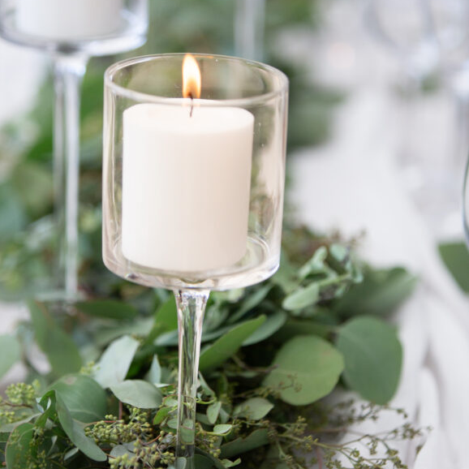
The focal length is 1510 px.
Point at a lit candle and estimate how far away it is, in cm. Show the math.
Position in the image: (187, 182)
Opposite edges: (183, 273), (191, 58)
Span in the image = sqrt((191 - 183)^2 + (273 - 58)^2) = 215 px
True span ≈ 10.9 cm
Depth = focal length * true span / span in the image = 1510 * 10.9 / 215 = 76.6 cm
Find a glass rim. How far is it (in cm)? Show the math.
Position in the image: (204, 101)
Opposite edges: (103, 78), (290, 83)
Span in the image = sqrt((290 - 103)^2 + (83 - 78)^2) = 187 px
True span ≈ 9.4 cm
Depth = focal length * true span / span in the image = 1510 * 9.4 / 187 = 75.9 cm
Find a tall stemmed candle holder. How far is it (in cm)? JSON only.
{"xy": [192, 191], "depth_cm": 75.6}
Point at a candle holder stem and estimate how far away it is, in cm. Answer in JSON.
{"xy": [187, 393], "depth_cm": 80.5}
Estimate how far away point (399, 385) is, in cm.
97.1
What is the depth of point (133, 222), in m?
0.774
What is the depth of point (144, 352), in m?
0.927
